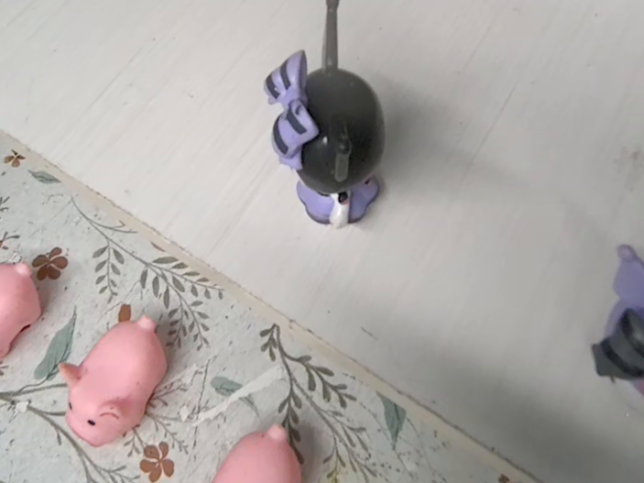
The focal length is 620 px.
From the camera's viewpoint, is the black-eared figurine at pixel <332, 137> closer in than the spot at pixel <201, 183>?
Yes.

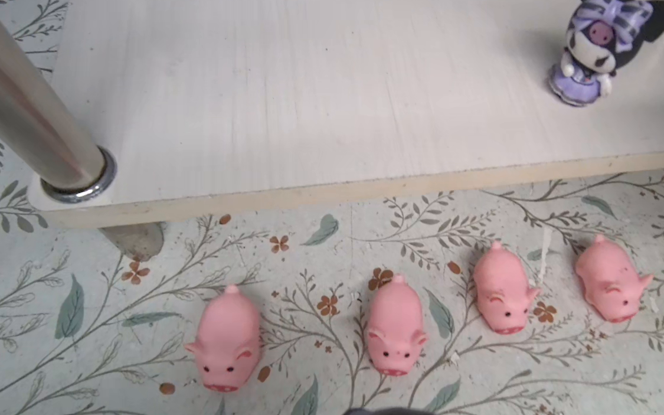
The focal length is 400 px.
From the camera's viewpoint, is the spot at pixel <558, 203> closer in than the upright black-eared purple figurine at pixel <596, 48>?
No.

